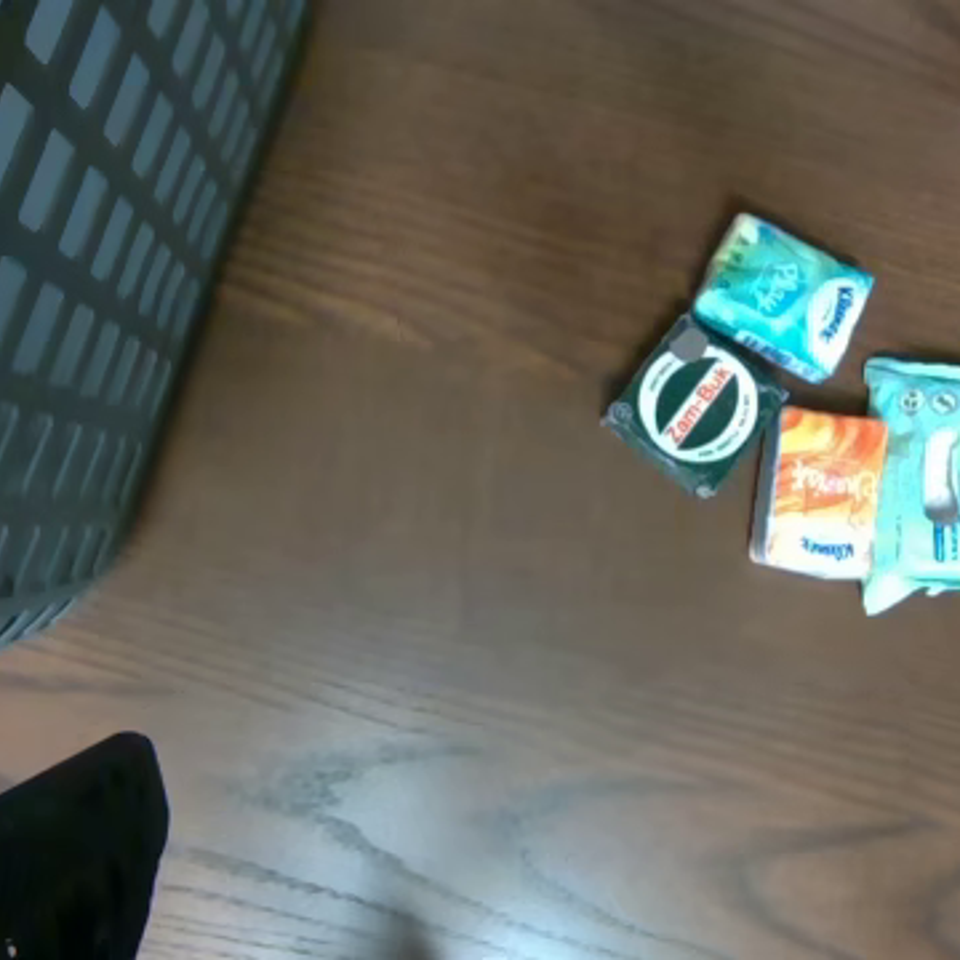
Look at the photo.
Q1. What is the Euclidean distance from the gripper fingertips to the pale mint soft plastic packet at (950,409)?
a. 0.36 m b. 0.12 m c. 0.21 m
A1. a. 0.36 m

Q2. Tell me the gap between the fingertips and the green packet at (702,401).
a. 0.47 m b. 0.22 m c. 0.32 m
A2. c. 0.32 m

